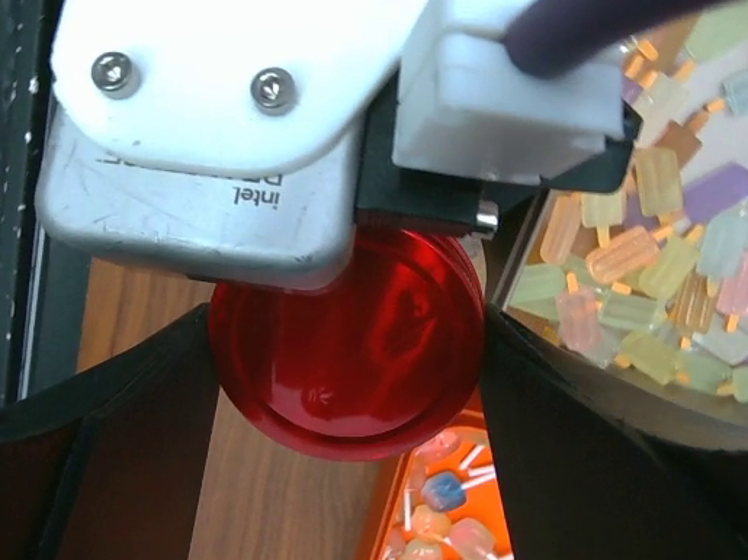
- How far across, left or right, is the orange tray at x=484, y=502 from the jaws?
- 6.9cm to the right.
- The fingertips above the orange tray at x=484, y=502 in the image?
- Yes.
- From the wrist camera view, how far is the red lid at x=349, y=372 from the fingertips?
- About 2.5cm.
